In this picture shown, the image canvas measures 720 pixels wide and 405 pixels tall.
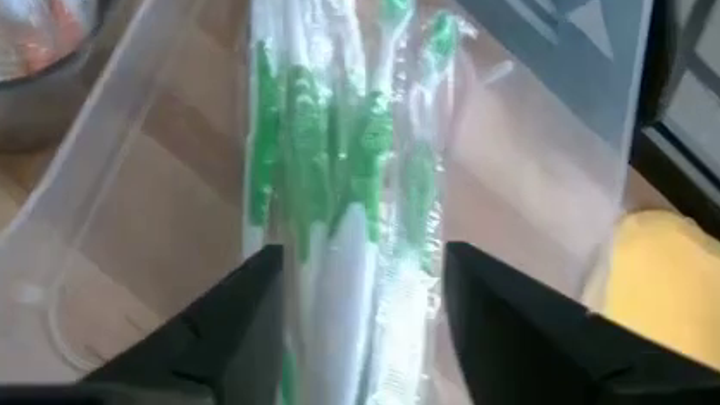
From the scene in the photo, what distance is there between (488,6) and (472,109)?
4.6 centimetres

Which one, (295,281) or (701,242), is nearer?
(295,281)

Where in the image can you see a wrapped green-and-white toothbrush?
[336,271]

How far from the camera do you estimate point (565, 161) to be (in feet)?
0.86

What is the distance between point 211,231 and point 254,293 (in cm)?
11.5

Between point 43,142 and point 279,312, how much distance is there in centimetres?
12.0

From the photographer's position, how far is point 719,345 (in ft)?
0.90

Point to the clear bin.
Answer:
(104, 236)

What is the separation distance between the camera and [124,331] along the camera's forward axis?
17.4cm

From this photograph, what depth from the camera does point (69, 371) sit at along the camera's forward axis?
0.546 ft

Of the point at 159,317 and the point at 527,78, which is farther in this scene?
the point at 527,78

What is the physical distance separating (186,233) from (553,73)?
0.587 feet

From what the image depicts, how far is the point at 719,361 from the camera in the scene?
0.890ft

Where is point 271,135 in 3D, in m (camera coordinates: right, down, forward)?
(-0.027, -0.020, 0.167)

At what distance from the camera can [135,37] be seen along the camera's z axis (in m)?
0.19

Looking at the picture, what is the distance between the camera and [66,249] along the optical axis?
0.562 ft

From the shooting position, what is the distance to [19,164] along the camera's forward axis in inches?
6.65

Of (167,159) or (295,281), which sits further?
(167,159)

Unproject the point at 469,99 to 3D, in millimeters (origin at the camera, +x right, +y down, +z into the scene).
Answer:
(47, -46, 246)
